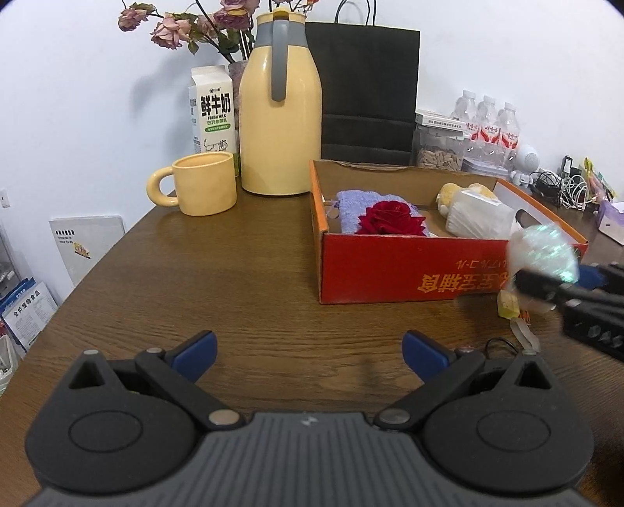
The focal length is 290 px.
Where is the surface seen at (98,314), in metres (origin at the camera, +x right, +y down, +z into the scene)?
(-0.206, 0.052, 0.226)

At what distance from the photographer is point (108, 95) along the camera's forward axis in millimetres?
572

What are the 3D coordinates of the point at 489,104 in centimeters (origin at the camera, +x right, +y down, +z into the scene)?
(43.9, -38.3, 53.8)

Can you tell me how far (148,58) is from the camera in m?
0.528

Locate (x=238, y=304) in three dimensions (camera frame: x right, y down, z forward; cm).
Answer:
(-6.4, 3.8, 25.2)

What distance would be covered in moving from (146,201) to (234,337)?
722 mm

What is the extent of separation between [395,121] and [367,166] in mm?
195

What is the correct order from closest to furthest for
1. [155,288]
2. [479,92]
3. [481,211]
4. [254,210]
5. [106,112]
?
[155,288] < [481,211] < [254,210] < [479,92] < [106,112]

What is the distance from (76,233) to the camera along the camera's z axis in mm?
811

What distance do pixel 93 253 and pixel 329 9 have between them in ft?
3.487

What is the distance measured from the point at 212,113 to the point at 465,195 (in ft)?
1.458

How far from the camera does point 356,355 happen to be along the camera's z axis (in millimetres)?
206

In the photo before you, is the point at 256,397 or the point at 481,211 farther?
the point at 481,211

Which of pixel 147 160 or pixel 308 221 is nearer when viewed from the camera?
pixel 308 221

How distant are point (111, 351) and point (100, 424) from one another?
0.629 feet

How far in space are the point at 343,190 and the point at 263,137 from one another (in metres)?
0.147

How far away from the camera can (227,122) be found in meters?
0.493

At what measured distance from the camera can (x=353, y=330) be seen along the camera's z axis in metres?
0.227

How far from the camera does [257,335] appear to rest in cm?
22.1

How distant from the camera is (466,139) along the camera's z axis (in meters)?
0.497

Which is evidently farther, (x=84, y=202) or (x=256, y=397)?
(x=84, y=202)

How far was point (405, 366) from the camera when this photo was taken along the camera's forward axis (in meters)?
0.195

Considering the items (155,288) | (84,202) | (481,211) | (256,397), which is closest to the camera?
(256,397)
